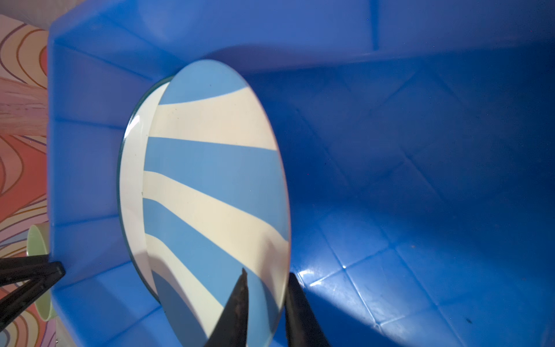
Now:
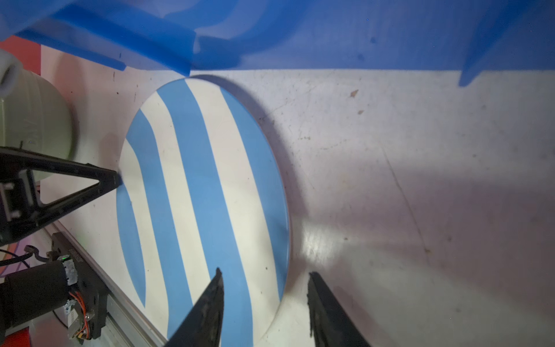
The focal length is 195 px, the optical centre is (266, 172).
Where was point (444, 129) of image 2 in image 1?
out of view
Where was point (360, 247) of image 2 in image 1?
out of view
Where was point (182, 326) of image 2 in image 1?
on the gripper
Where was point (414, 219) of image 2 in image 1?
out of view
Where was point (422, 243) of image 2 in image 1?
out of view
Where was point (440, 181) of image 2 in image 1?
out of view
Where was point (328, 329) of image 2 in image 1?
on the gripper
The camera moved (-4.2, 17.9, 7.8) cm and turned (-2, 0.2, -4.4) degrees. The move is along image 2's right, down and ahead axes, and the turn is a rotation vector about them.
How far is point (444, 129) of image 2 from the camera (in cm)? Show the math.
Match in image 1: out of view, so can't triangulate
Estimated depth ≈ 7.9 cm
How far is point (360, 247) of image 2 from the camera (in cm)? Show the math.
Match in image 1: out of view, so can't triangulate
Estimated depth ≈ 9.7 cm
